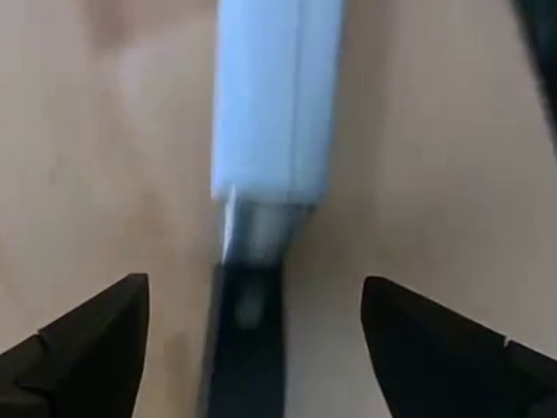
Figure out the three-component gripper-frame offset to the black knife handle. Roughly is fine.
Answer: 0 centimetres left; 1 centimetre down; 1 centimetre back
